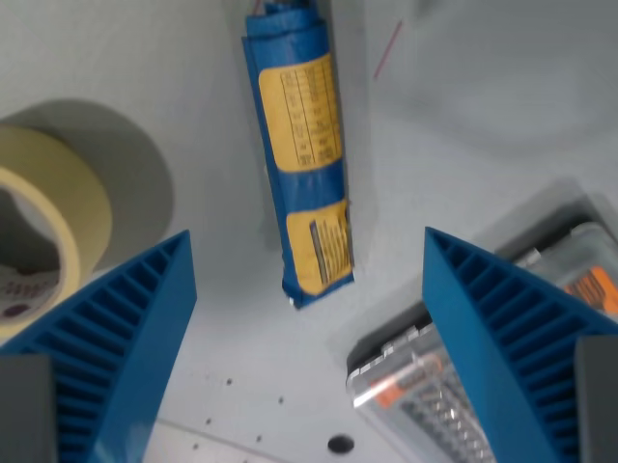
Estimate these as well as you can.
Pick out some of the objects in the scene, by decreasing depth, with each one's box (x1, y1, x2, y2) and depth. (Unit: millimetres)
- clear plastic case: [348, 223, 618, 463]; 352 mm
- masking tape roll: [0, 126, 112, 338]; 274 mm
- blue wrapped tube: [242, 2, 353, 308]; 257 mm

